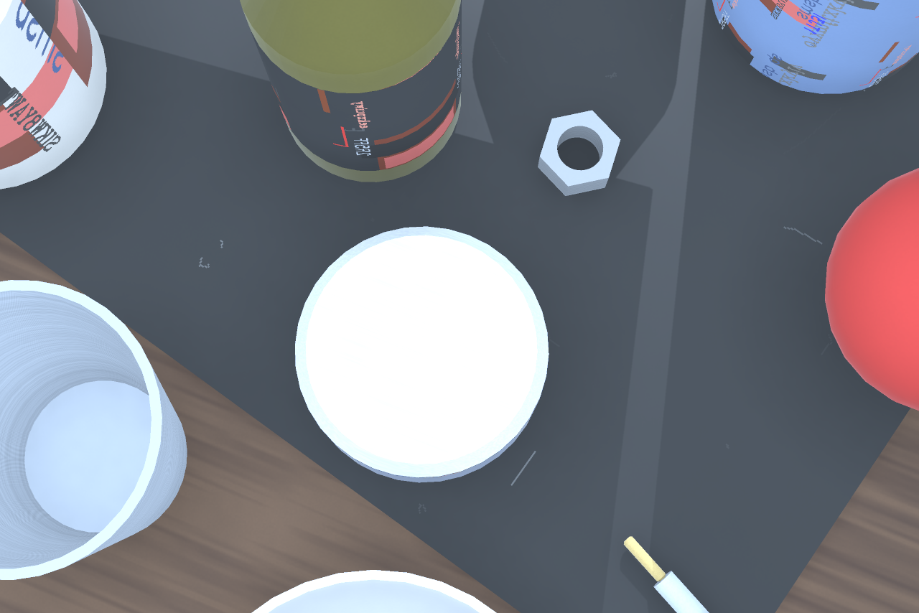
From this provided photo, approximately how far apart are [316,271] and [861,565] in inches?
8.59

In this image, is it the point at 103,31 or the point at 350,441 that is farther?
the point at 103,31

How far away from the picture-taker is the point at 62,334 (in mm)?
447

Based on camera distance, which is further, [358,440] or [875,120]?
[875,120]

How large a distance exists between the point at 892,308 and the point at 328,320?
0.594ft

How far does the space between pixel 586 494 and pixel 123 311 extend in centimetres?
17.7

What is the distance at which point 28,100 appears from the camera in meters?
0.457

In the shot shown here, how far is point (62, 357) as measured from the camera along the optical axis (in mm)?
469

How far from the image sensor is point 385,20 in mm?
393

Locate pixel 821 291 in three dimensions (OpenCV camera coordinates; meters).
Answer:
(0.130, -0.005, 0.508)

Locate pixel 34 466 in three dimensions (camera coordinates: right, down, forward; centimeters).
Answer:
(-14.9, 5.6, 49.5)

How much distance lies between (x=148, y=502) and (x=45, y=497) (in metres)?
0.090

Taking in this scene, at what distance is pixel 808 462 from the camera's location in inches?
19.57

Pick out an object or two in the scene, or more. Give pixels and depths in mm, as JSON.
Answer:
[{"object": "cup", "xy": [77, 431], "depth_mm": 497}, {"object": "nut", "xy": [586, 130], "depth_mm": 510}]

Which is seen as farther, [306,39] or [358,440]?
[358,440]

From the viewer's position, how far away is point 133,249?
51.1 cm

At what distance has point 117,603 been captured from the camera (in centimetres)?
49.1

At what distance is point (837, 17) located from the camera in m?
0.452
